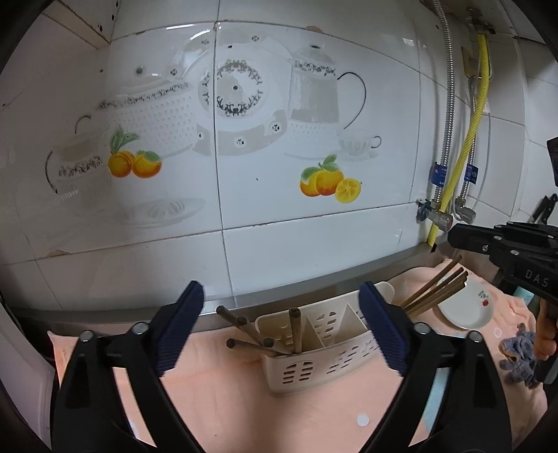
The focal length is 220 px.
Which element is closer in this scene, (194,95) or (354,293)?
(194,95)

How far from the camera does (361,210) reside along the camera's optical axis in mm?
316

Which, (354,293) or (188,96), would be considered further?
(354,293)

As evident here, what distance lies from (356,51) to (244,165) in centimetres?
22.0

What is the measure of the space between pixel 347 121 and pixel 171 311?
27.4 centimetres

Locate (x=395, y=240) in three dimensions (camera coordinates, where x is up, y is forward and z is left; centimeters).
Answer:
(-3.0, 38.1, -22.5)

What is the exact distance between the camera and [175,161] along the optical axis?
0.656ft

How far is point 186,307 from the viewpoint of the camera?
8.9 cm

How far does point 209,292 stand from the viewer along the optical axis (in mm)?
284

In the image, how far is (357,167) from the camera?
0.28 m

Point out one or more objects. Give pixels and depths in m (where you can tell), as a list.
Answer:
- peach cloth (223, 393): 0.243 m
- tiled wall (313, 215): 0.289 m
- white utensil caddy (324, 351): 0.197 m
- small white dish (467, 307)

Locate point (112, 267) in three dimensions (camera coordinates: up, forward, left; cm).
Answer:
(-5.6, 21.7, 22.3)

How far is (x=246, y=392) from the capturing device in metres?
0.25

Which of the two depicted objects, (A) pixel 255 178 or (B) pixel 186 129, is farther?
(A) pixel 255 178

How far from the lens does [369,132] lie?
263mm

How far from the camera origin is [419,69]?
0.24 metres

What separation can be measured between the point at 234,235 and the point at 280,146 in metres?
0.12

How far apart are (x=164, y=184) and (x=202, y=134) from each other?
68 millimetres
